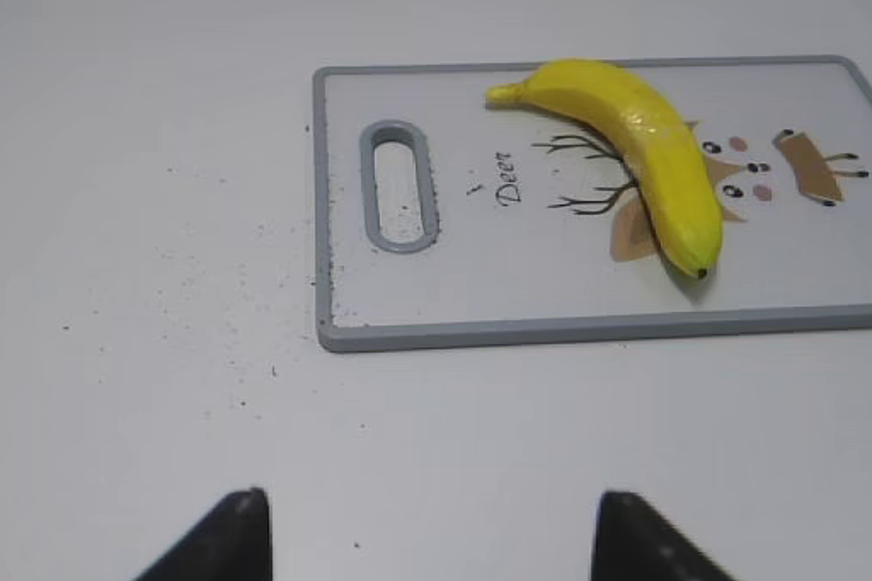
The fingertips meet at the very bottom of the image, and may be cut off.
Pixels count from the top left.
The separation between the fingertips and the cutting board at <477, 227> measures 35.4 cm.
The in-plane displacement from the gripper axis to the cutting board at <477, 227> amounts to 2.9 cm to the right and 3.4 cm down.
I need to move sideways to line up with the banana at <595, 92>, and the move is 9.9 cm to the right.
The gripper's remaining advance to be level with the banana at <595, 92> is 40.5 cm.
